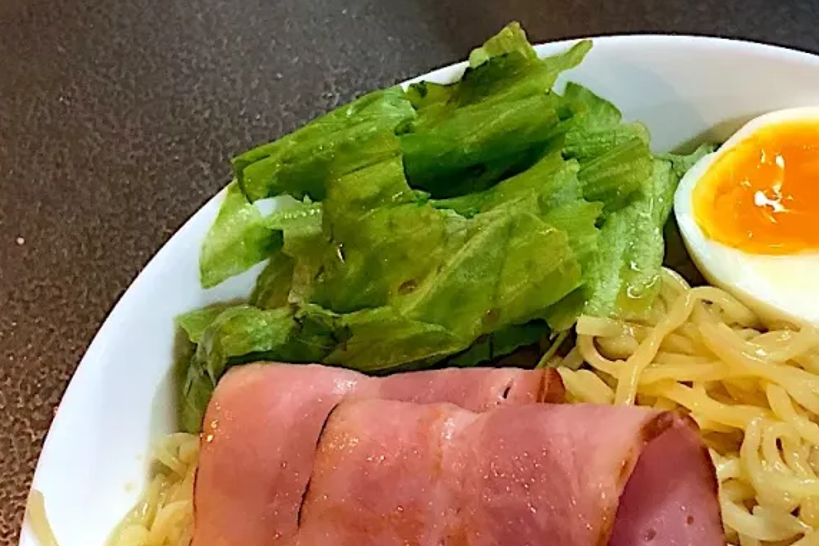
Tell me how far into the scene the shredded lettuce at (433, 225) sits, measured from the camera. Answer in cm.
35.6 cm from the camera.
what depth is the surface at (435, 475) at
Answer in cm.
I'd say 31.3 cm.
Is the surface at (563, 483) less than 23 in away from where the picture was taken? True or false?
True.
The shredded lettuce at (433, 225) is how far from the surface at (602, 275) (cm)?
Approximately 3.3 cm.
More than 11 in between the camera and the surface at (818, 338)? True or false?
True.
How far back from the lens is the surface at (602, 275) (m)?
It's 0.365 m away.
